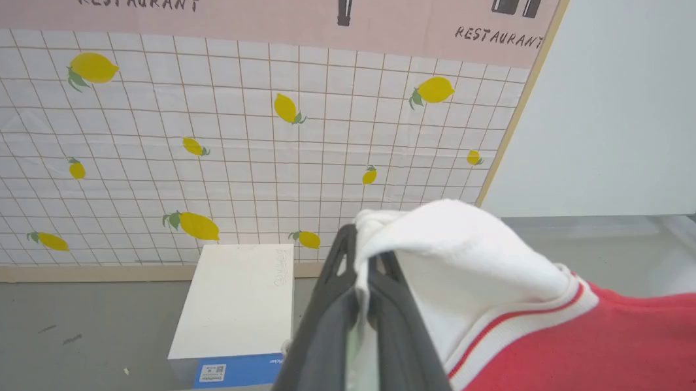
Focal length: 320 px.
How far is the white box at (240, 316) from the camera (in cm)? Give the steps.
Actual span ≈ 22.9 cm
Opposite edges: (180, 316), (293, 316)
Span in pixels = 293 - 180 = 113 px
Distance from the camera = focal length · actual span / span in pixels = 320 · 22.9 / 113 = 64.8 cm
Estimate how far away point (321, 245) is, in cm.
85.0
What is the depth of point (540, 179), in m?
1.043
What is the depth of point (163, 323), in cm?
77.6
